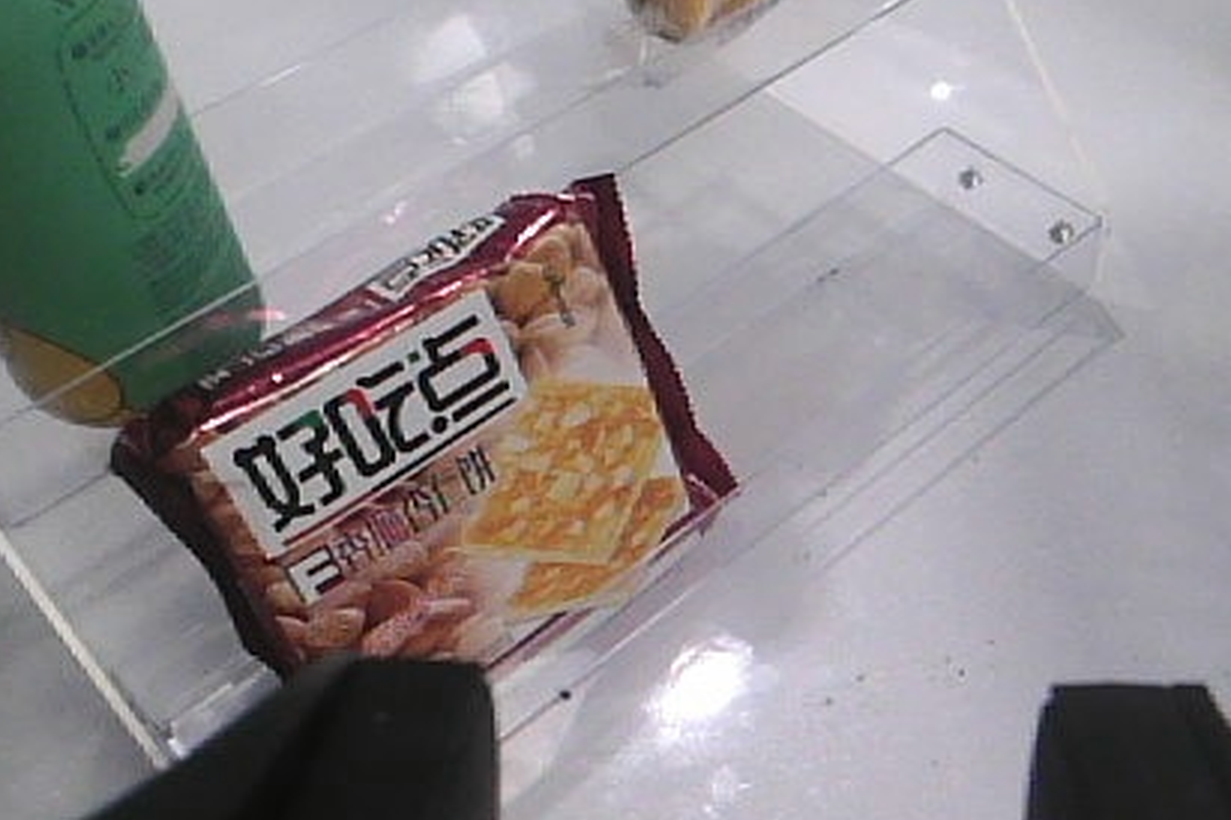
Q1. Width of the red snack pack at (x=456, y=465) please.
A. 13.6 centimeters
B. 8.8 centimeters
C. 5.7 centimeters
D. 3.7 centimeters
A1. A

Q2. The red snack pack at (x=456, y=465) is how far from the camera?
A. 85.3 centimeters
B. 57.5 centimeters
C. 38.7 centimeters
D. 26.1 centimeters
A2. C

